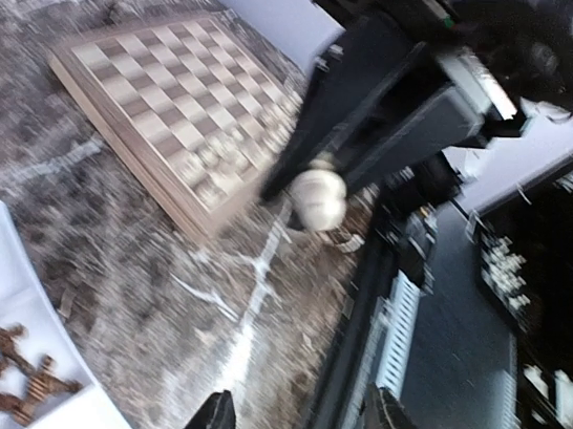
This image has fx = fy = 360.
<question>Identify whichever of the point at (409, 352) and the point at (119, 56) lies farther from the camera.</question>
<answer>The point at (409, 352).</answer>
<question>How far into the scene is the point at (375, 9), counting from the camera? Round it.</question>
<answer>4 in.</answer>
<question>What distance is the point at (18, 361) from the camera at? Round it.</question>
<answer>8 in.</answer>
